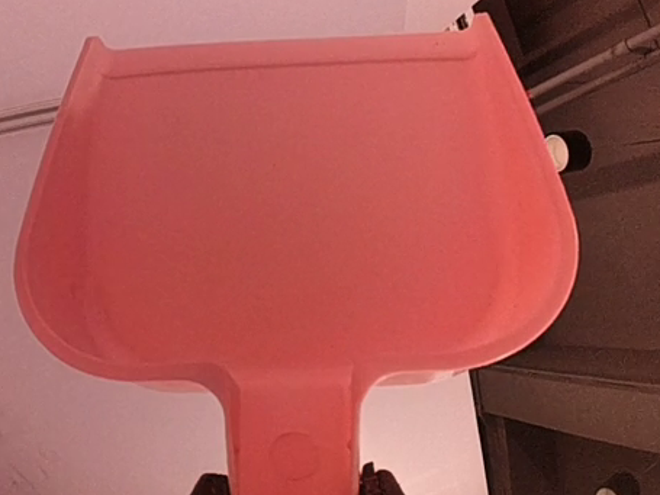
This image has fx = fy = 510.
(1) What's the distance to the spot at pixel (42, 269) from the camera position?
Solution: 113 mm.
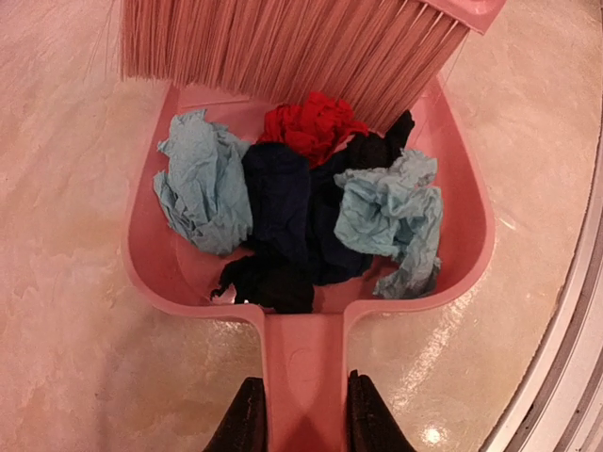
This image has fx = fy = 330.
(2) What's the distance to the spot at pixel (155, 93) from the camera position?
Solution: 170 mm.
